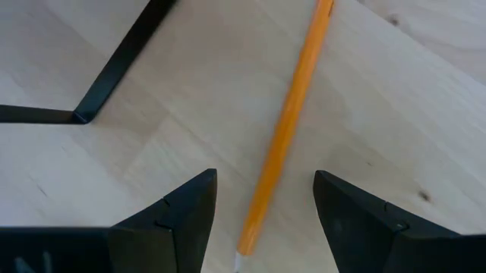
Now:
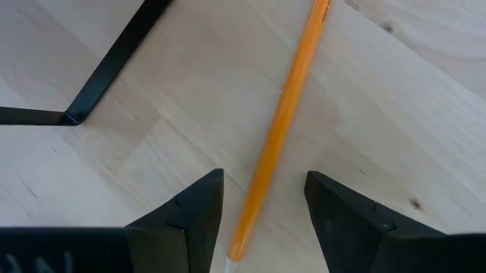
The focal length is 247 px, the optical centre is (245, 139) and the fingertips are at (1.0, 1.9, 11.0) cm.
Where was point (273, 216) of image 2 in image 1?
[282, 209]
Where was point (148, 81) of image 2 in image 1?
[154, 79]
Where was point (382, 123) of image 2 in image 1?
[389, 116]
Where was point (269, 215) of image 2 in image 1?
[278, 209]
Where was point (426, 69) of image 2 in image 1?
[432, 61]
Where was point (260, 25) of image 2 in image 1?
[265, 22]
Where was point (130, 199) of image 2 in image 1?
[139, 195]
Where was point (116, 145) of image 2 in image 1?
[125, 142]
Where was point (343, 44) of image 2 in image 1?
[349, 37]
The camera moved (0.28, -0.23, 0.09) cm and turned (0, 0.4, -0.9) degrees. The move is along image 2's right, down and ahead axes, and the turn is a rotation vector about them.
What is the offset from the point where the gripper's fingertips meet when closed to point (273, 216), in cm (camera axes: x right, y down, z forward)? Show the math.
Same point in image 1: (282, 209)
Lens distortion: small
Corrected for the turn = (282, 209) rotated by (0, -0.4, 0.9) degrees = (279, 209)
Shift in y = 209 − 216 = -7 px, too small to triangulate
Depth ≈ 11.0 cm
Right of the camera = (x − centre x) × depth / focal length = (273 − 245) × 11.0 / 247 = 1.2 cm
Down from the camera = (y − centre y) × depth / focal length = (216 − 139) × 11.0 / 247 = 3.4 cm
Offset = (right, down, depth) − fingertips = (1.2, 3.4, 11.0) − (1.0, 1.9, 11.0) = (0.2, 1.5, 0.0) cm
If I closed now, would that point be between the fingertips? maybe
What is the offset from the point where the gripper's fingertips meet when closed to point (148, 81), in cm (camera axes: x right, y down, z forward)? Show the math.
Same point in image 1: (154, 79)
Lens distortion: small
Corrected for the turn = (154, 79) rotated by (0, -0.4, 0.9) degrees = (153, 77)
Shift in x = 153 − 148 = 5 px, too small to triangulate
Depth ≈ 12.0 cm
Right of the camera = (x − centre x) × depth / focal length = (148 − 245) × 12.0 / 247 = -4.7 cm
Down from the camera = (y − centre y) × depth / focal length = (81 − 139) × 12.0 / 247 = -2.8 cm
Offset = (right, down, depth) − fingertips = (-4.7, -2.8, 12.0) − (1.0, 1.9, 11.0) = (-5.7, -4.7, 1.0) cm
If I closed now, would that point be between the fingertips? no
